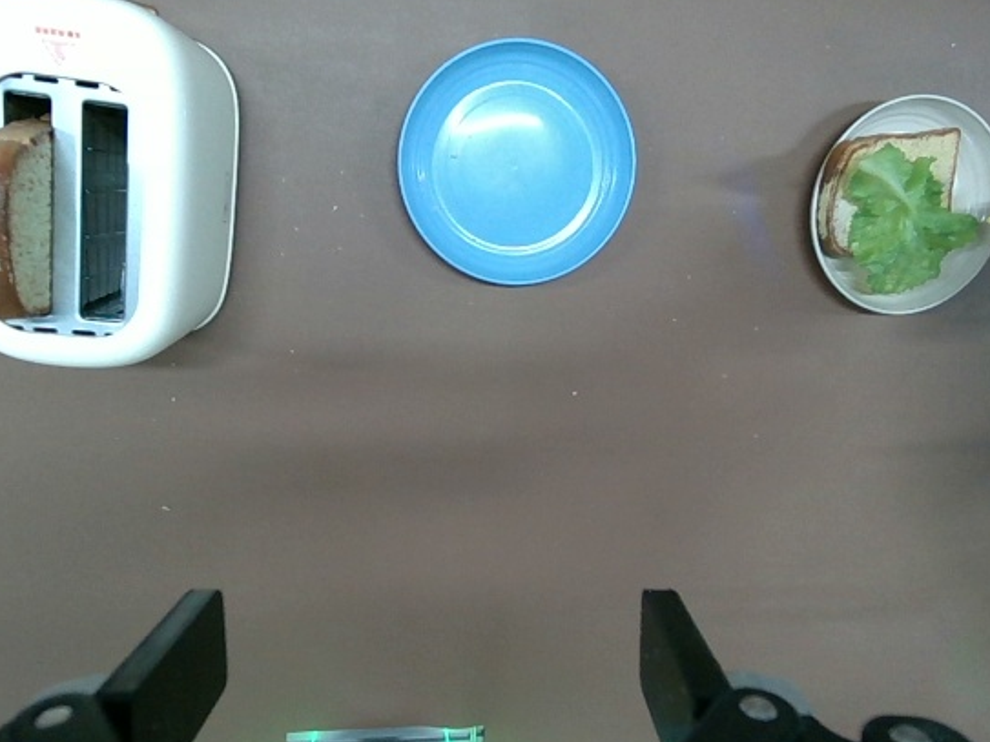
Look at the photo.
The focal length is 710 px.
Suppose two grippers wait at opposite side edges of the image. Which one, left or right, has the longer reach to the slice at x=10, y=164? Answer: right
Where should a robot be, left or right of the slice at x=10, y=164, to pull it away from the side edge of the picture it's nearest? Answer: right
